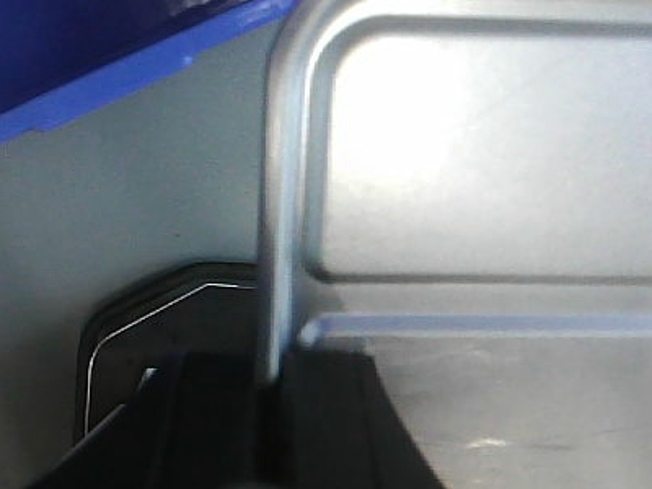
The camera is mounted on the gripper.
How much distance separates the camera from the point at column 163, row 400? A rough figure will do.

10 centimeters

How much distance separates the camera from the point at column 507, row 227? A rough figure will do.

12 centimeters

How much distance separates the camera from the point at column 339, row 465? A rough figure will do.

9 centimeters

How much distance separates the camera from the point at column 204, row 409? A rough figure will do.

10 centimeters

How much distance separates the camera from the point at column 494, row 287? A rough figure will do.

13 centimeters

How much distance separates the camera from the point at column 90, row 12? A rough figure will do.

89 centimeters

